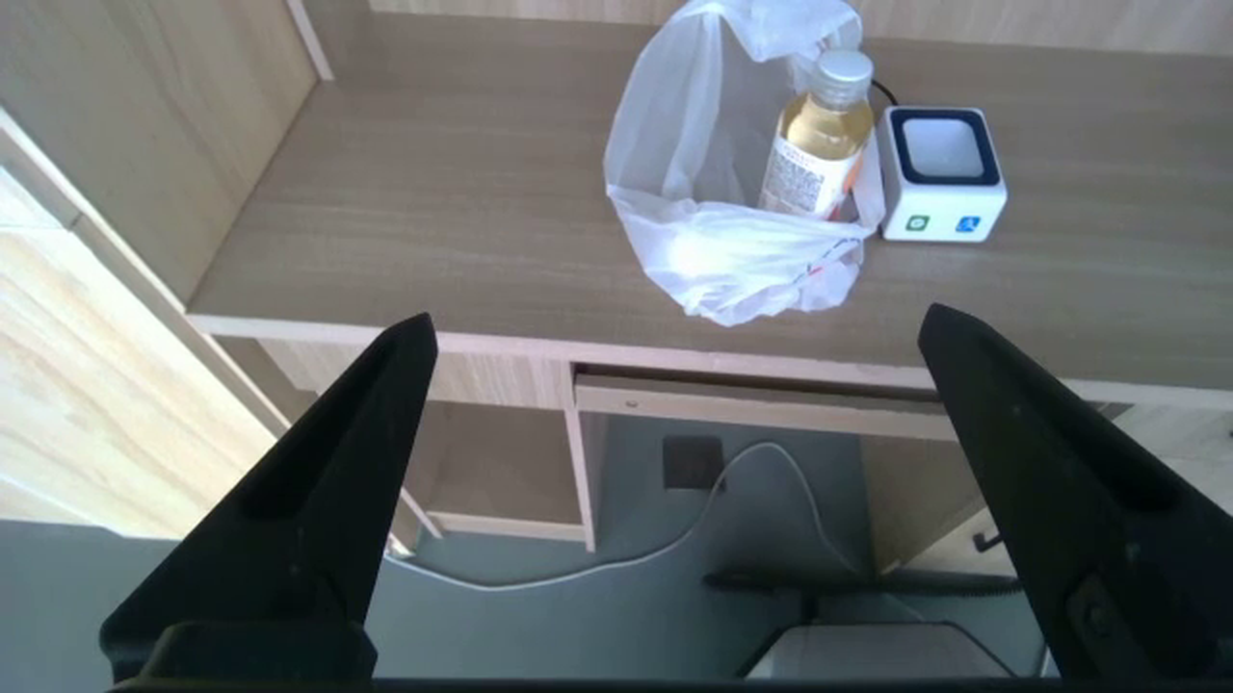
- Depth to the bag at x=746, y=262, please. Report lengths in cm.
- 47.1 centimetres
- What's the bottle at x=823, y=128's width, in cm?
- 6.2 centimetres
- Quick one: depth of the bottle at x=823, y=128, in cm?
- 44.4 centimetres
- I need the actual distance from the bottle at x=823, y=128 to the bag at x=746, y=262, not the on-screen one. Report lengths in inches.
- 4.1 inches
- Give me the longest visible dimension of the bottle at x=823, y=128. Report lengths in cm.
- 11.5 centimetres
